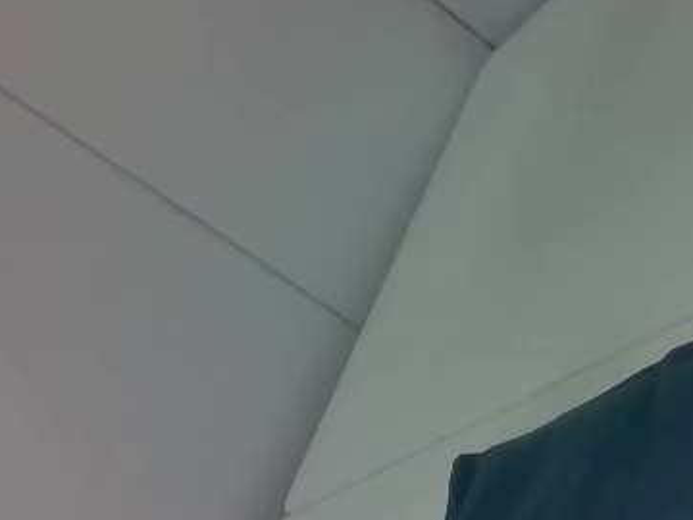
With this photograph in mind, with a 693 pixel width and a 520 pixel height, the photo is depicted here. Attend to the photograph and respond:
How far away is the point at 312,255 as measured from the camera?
114.7cm

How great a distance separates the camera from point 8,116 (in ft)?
3.399

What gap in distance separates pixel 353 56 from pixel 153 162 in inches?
10.14

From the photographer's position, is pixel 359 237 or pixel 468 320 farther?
pixel 359 237

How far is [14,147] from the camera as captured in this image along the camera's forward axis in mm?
1030

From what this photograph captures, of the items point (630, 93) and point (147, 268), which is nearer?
point (630, 93)

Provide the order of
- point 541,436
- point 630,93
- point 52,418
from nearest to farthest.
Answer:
point 541,436, point 630,93, point 52,418

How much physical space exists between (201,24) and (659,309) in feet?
2.239

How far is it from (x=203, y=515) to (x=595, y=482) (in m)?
0.535

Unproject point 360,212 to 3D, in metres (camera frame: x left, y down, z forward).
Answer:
(-0.015, -0.048, 1.187)

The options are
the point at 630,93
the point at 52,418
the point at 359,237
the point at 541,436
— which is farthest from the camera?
the point at 359,237

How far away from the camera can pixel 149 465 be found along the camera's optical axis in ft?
3.309

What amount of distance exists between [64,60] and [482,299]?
1.528ft

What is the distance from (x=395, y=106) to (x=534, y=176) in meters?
0.346

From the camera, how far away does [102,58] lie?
110.1cm

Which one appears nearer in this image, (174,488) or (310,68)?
(174,488)

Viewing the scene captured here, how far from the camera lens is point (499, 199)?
38.07 inches

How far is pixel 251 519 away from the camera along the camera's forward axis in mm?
1033

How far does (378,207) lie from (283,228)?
0.368 ft

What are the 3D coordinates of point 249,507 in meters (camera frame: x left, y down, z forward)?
(0.086, 0.219, 1.037)

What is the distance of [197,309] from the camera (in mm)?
1075

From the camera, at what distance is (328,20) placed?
1222 mm

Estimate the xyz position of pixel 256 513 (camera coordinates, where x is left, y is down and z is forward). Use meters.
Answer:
(0.079, 0.224, 1.037)
